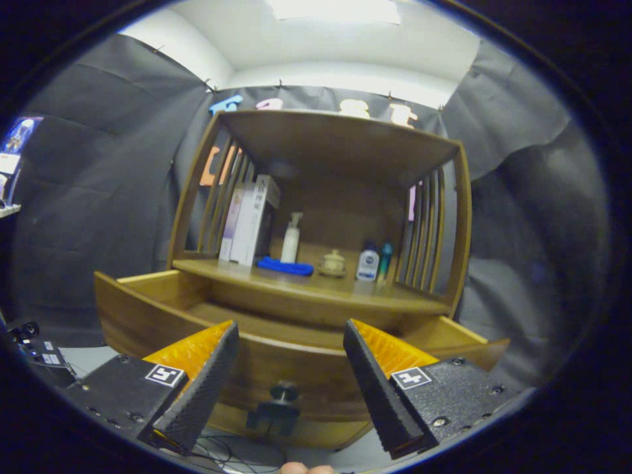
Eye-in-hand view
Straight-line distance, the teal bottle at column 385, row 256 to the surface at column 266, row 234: 37.4 centimetres.
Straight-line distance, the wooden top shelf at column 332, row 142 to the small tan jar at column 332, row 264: 37.7 centimetres.
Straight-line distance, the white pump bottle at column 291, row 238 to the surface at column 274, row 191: 16.8 centimetres.
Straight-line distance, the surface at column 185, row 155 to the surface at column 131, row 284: 114.4 centimetres.
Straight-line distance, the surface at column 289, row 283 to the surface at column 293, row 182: 44.2 centimetres.
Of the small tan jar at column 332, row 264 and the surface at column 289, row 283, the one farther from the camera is the small tan jar at column 332, row 264.
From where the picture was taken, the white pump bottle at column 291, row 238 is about 63.7 centimetres away.
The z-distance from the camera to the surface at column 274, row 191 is 59.7 centimetres.
